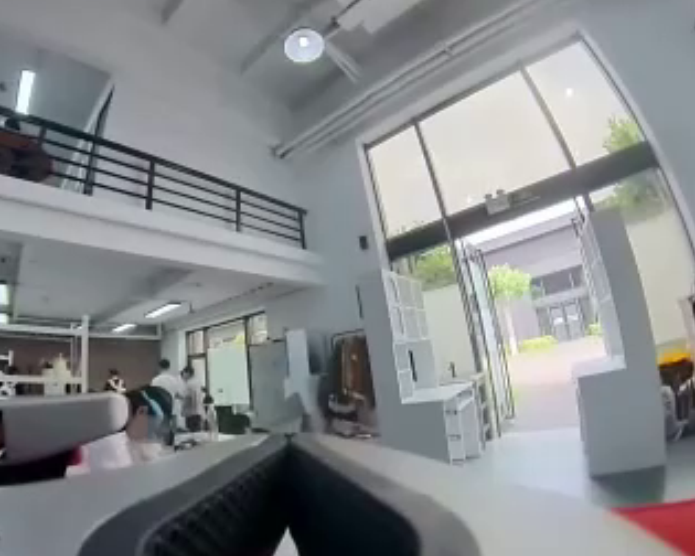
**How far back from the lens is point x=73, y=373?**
80.6 inches, roughly.

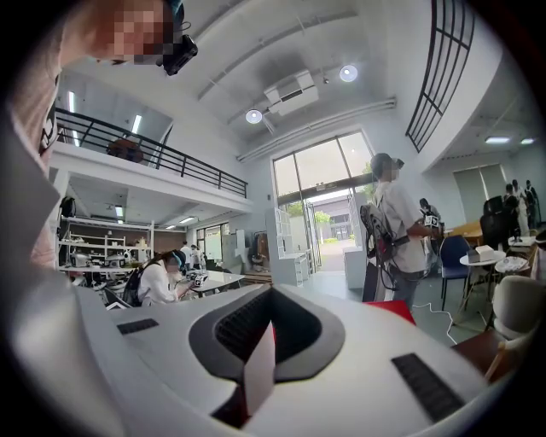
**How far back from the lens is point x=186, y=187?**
94.4 inches, roughly.

